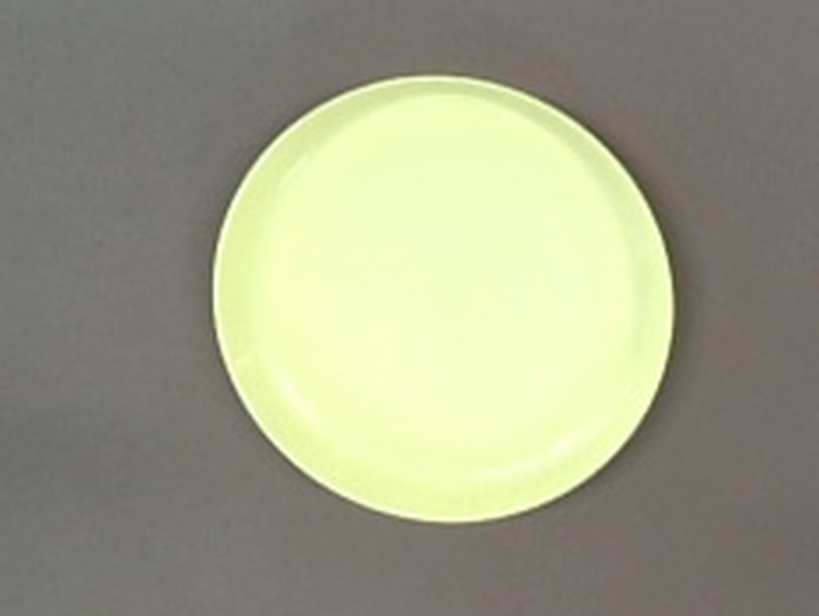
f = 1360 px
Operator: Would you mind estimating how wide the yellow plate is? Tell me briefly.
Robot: Just about 18.6 cm.
